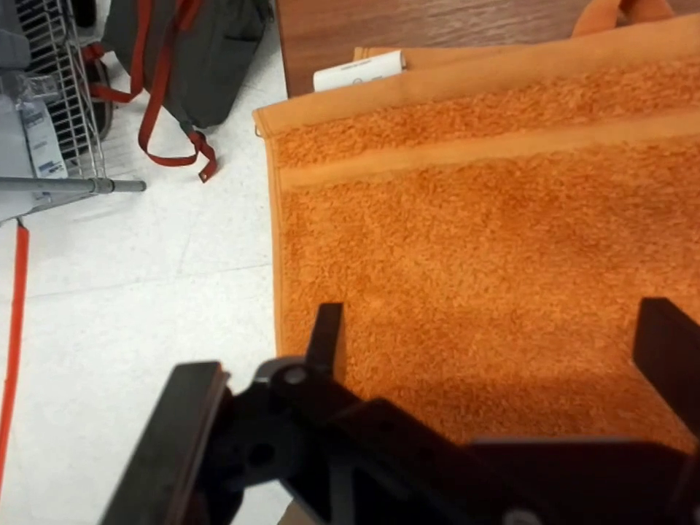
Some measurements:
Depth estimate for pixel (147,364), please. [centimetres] The depth is 123.6 centimetres.
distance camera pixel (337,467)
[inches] 3.7 inches.
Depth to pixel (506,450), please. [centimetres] I'd say 9.3 centimetres.
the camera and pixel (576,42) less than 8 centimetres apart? No.
